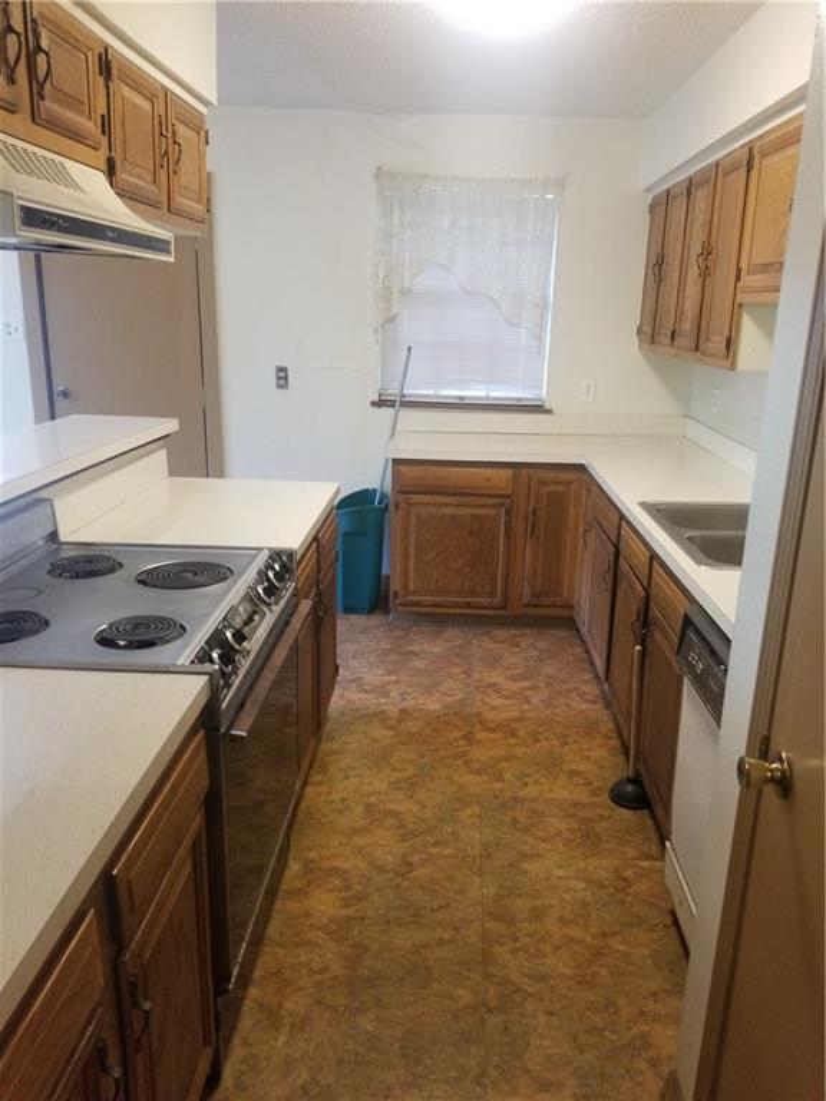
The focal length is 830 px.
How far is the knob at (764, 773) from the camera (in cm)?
113.0
